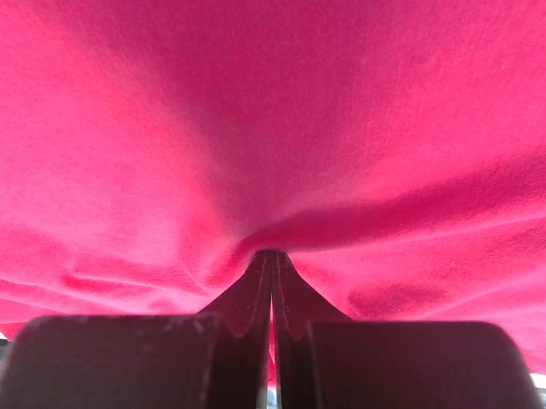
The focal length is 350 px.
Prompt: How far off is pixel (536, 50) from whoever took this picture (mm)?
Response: 68

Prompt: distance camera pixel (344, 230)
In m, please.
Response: 0.119

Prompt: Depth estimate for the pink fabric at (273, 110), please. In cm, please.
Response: 8.6

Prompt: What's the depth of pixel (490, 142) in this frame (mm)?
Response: 87

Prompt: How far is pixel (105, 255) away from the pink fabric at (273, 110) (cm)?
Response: 11.4

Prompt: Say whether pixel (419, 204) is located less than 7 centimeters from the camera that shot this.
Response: No.

